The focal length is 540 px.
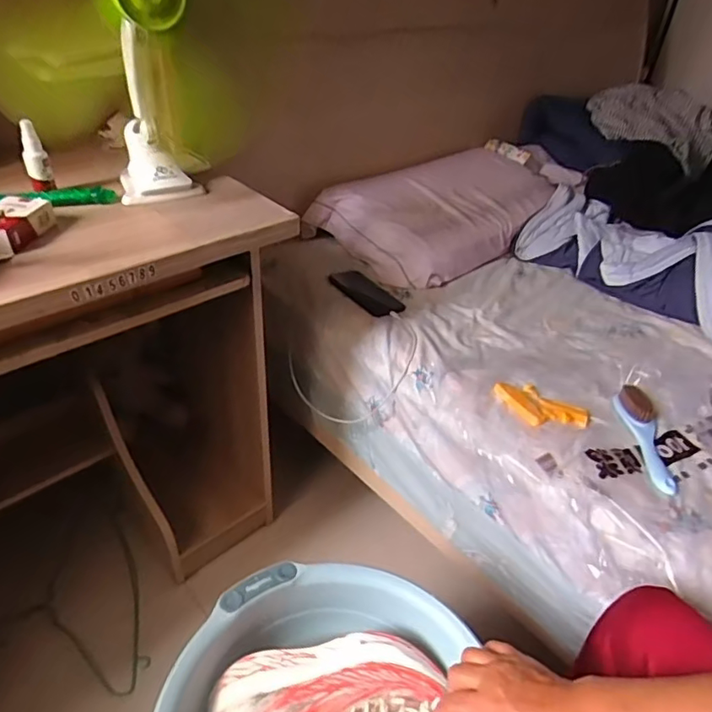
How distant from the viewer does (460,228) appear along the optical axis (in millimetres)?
1172

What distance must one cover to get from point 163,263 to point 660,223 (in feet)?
4.039

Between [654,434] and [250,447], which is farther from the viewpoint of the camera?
[250,447]

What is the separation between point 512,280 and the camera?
1151 millimetres

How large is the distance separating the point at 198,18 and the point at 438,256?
0.729 meters

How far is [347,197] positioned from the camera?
1.221m

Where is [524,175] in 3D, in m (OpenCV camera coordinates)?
(0.424, -0.456, 1.368)

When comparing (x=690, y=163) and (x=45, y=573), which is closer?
(x=45, y=573)

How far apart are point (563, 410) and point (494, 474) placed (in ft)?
0.491

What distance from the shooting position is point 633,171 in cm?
135.6

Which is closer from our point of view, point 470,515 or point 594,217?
point 470,515

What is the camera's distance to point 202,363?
1353 mm

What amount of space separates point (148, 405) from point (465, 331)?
2.607ft

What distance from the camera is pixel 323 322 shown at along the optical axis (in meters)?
1.063

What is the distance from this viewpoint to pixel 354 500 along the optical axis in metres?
1.178

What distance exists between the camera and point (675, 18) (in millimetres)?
1835

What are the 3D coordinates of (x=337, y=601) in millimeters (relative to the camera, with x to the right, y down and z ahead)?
(-24, 306, 678)

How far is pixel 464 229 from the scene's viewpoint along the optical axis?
117.4 centimetres

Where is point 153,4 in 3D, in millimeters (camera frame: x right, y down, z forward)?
(-218, -379, 586)

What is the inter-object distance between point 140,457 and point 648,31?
2009 mm

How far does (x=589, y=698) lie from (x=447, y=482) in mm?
478

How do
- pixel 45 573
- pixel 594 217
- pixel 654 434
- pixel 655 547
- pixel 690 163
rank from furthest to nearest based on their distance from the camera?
1. pixel 690 163
2. pixel 594 217
3. pixel 45 573
4. pixel 654 434
5. pixel 655 547

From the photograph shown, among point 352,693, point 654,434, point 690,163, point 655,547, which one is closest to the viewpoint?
point 352,693
